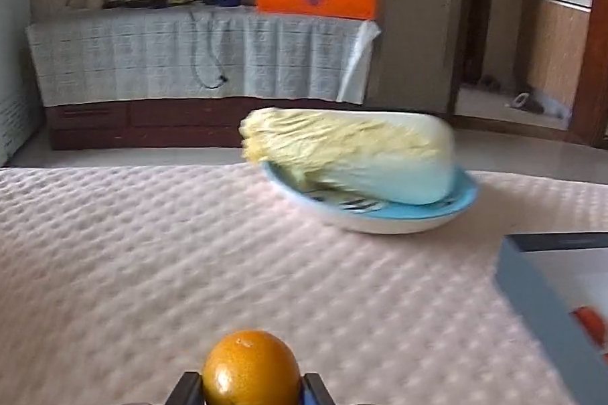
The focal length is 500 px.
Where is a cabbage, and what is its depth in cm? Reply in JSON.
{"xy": [373, 158], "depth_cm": 42.0}
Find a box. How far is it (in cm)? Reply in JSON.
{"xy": [556, 264], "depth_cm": 35.6}
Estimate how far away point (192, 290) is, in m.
0.349
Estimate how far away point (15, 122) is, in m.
1.697
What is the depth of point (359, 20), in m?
1.514
